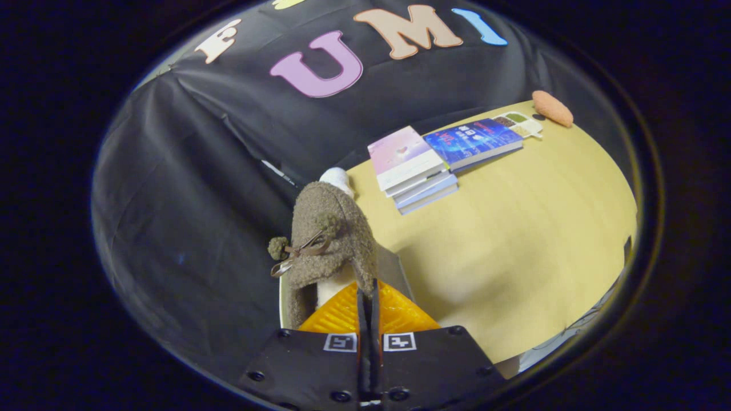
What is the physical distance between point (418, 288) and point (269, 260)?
522 mm

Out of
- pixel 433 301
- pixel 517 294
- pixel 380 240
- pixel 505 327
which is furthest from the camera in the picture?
pixel 380 240

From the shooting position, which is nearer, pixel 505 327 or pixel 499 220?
pixel 505 327

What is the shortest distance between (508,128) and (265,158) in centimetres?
95.0

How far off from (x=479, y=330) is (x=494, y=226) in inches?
9.21

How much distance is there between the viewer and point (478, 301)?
0.839 ft

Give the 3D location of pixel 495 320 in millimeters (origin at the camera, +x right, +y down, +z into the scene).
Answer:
(212, 211, 214)

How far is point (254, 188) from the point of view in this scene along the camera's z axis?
645 millimetres

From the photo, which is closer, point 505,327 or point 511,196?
point 505,327

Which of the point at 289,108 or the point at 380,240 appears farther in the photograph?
the point at 289,108

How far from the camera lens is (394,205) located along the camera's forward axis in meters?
0.496

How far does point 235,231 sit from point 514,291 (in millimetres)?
759

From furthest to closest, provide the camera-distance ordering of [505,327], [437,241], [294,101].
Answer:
[294,101] > [437,241] > [505,327]

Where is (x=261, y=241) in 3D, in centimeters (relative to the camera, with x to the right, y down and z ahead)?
(-39.8, 11.7, 58.9)

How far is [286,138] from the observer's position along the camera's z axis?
0.677 metres

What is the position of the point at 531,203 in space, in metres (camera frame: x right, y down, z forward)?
(0.343, -0.023, 0.294)

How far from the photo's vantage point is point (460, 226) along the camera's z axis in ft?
1.198

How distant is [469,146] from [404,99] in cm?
38.9

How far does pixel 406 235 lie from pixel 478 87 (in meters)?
0.763

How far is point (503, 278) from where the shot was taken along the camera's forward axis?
254mm

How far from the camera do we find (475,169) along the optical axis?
425 millimetres

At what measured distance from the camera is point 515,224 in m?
0.295

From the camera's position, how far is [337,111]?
61.7cm
